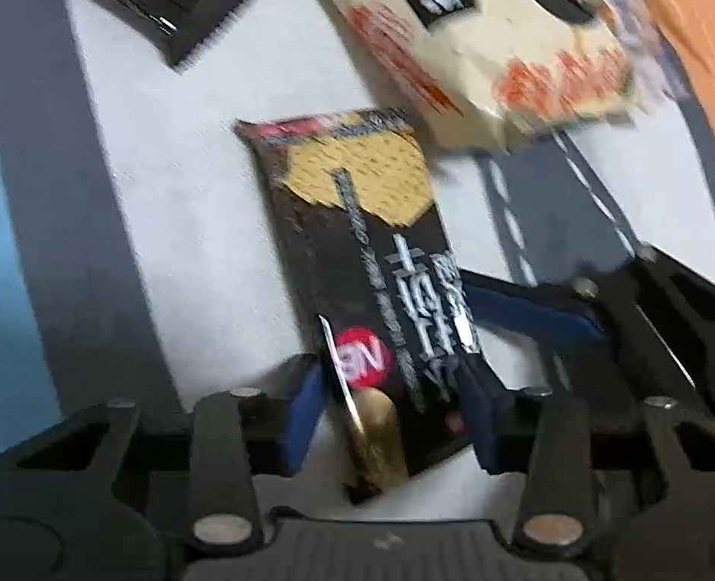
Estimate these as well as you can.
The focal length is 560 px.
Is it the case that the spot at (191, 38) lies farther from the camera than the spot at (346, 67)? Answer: No.
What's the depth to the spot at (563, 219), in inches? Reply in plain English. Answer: I'd estimate 8.6 inches.
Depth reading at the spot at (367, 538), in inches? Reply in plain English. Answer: Its depth is about 2.5 inches.
